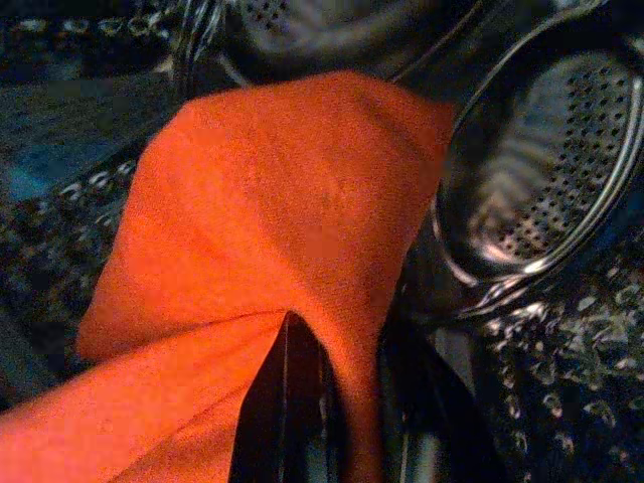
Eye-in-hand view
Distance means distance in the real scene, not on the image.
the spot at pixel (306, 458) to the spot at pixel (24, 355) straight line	18.8 centimeters
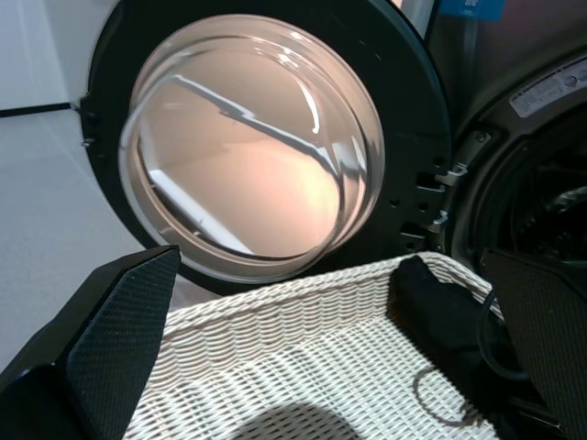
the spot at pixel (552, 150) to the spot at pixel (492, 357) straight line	20.3 centimeters
